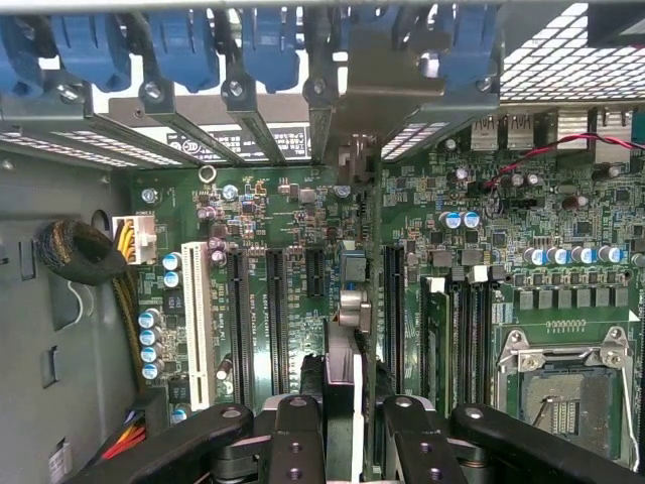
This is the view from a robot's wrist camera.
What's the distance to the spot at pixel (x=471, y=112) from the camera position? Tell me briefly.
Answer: Maybe 10.1 cm.
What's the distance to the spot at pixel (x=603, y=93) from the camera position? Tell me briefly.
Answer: Maybe 16.1 cm.
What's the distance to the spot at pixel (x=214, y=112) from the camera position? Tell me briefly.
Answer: Maybe 10.8 cm.
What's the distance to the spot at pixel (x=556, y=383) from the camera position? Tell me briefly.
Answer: Maybe 21.6 cm.
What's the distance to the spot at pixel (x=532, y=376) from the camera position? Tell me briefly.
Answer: Maybe 21.5 cm.
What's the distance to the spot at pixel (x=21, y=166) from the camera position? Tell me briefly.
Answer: Maybe 13.8 cm.
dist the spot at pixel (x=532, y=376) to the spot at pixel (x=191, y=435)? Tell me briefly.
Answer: About 19.3 cm.
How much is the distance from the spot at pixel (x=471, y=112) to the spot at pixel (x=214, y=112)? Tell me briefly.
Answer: 6.8 cm or so.
